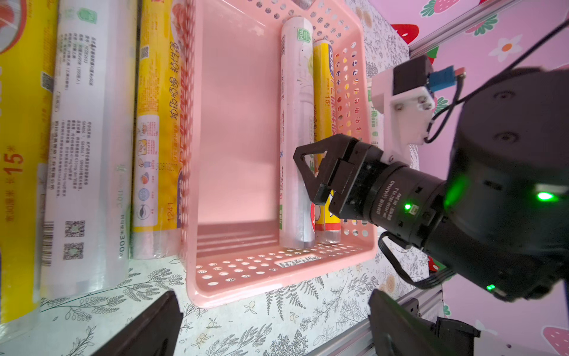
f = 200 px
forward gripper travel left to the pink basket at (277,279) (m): 0.061
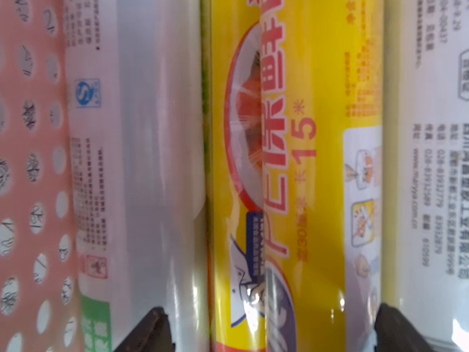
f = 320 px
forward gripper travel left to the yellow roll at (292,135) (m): 0.021
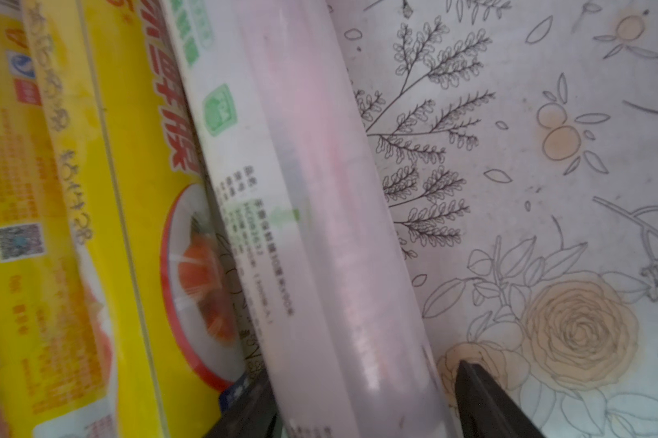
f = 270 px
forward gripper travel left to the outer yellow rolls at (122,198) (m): 0.016
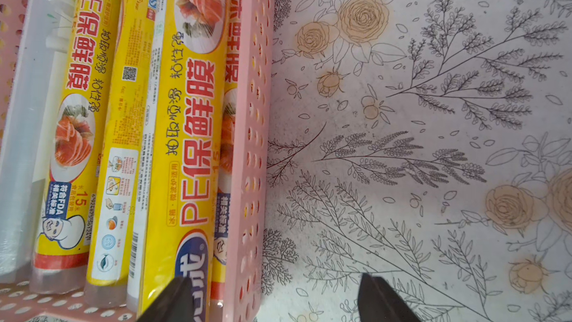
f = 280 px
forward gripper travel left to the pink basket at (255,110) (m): 0.100
